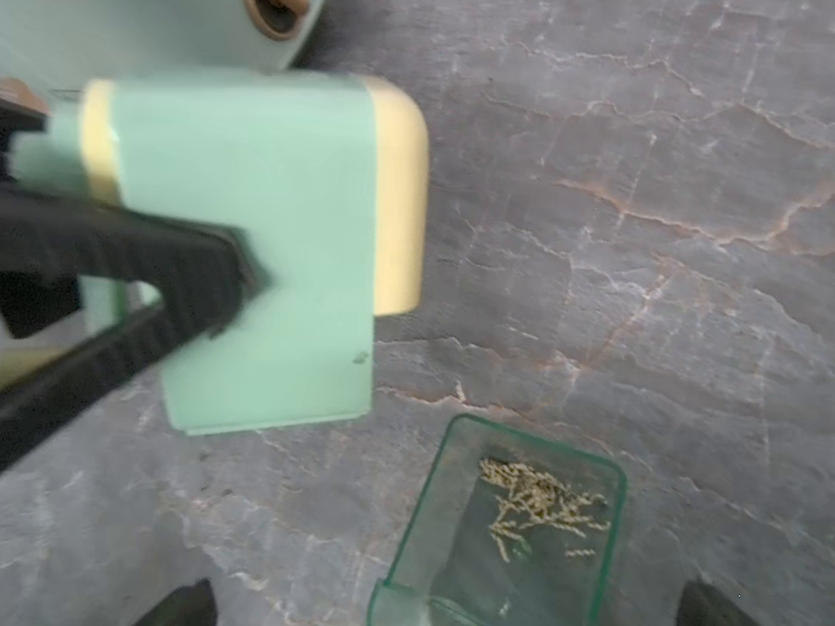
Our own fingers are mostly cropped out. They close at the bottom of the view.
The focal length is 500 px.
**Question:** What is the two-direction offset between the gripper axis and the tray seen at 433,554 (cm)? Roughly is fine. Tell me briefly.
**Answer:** It's 1 centimeter left and 4 centimeters down.

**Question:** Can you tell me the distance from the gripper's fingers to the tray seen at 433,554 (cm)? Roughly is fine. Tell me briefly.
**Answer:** The tray seen at 433,554 is 7 centimeters away.

